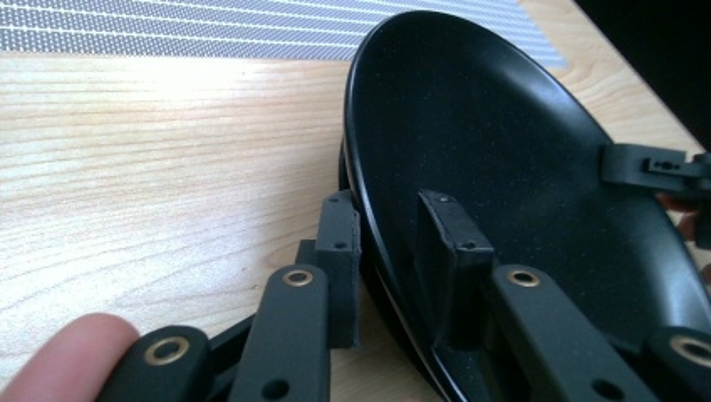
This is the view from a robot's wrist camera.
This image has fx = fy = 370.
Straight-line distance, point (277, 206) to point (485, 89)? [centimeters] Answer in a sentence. The estimated distance from point (485, 89) to point (277, 206) is 13.2 centimeters.
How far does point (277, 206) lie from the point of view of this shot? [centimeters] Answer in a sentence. Point (277, 206) appears at a camera distance of 16.0 centimeters.
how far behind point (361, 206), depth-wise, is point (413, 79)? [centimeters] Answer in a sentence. Relative to the camera, point (413, 79) is deeper than point (361, 206) by 8.1 centimeters.
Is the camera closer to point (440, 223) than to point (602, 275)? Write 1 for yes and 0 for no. 1
